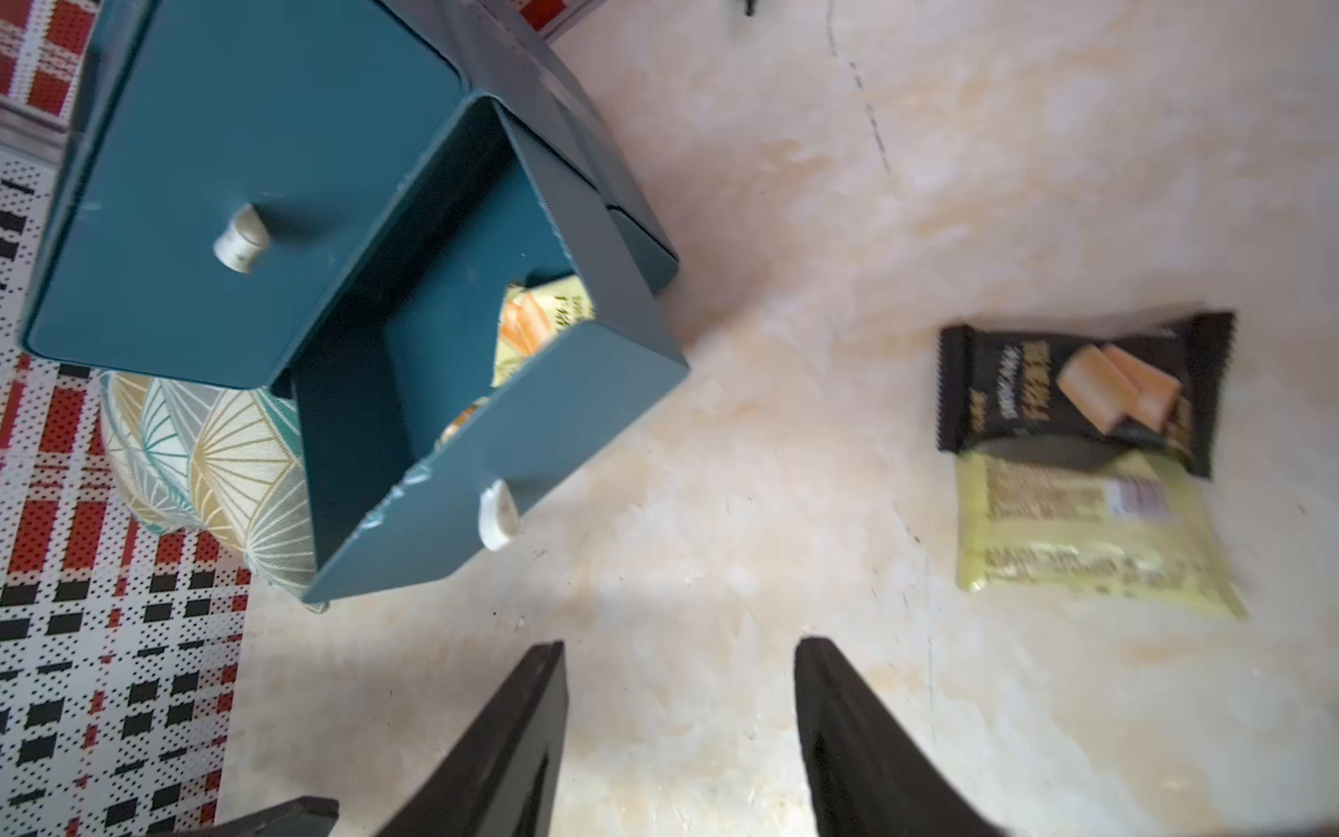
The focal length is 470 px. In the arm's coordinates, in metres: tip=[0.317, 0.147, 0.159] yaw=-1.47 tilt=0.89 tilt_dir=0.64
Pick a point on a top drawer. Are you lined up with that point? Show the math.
Top drawer: pixel (286, 106)
Going straight down, the gripper lands at: (848, 608)
Gap right in the picture ≈ -0.125 m
Gap up in the picture ≈ 0.158 m
Picture right, in the arm's axes = (cos(yaw), sin(yaw)) = (cos(-1.47), sin(-1.47)) = (0.101, -0.995)
Picture up, in the arm's axes = (-sin(yaw), cos(yaw)) = (0.995, 0.101)
Move = gap right × picture right + gap up × picture up = -0.125 × (0.101, -0.995) + 0.158 × (0.995, 0.101) = (0.145, 0.140) m
Target = tip + move = (0.317, 0.147) + (0.145, 0.140) = (0.462, 0.287) m
Length of the move = √(0.145² + 0.140²) = 0.202 m
Lined up (within 0.02 m)? 0.202 ≥ 0.02, so no
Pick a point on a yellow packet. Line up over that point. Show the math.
Yellow packet: pixel (1109, 530)
Going straight down, the gripper lands at: (848, 608)
Gap right in the picture ≈ 0.092 m
Gap up in the picture ≈ 0.031 m
Picture right, in the arm's axes = (cos(yaw), sin(yaw)) = (cos(-1.47), sin(-1.47)) = (0.101, -0.995)
Picture up, in the arm's axes = (-sin(yaw), cos(yaw)) = (0.995, 0.101)
Move = gap right × picture right + gap up × picture up = 0.092 × (0.101, -0.995) + 0.031 × (0.995, 0.101) = (0.040, -0.088) m
Target = tip + move = (0.317, 0.147) + (0.040, -0.088) = (0.357, 0.059) m
Length of the move = √(0.040² + (-0.088)²) = 0.097 m
Lined up before the move (within 0.02 m)? 0.097 ≥ 0.02, so no
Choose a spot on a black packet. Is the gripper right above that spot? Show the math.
Black packet: pixel (1127, 390)
Going straight down, the gripper lands at: (848, 608)
Gap right in the picture ≈ 0.105 m
Gap up in the picture ≈ 0.075 m
Picture right, in the arm's axes = (cos(yaw), sin(yaw)) = (cos(-1.47), sin(-1.47)) = (0.101, -0.995)
Picture up, in the arm's axes = (-sin(yaw), cos(yaw)) = (0.995, 0.101)
Move = gap right × picture right + gap up × picture up = 0.105 × (0.101, -0.995) + 0.075 × (0.995, 0.101) = (0.085, -0.097) m
Target = tip + move = (0.317, 0.147) + (0.085, -0.097) = (0.402, 0.050) m
Length of the move = √(0.085² + (-0.097)²) = 0.129 m
Lined up (within 0.02 m)? 0.129 ≥ 0.02, so no
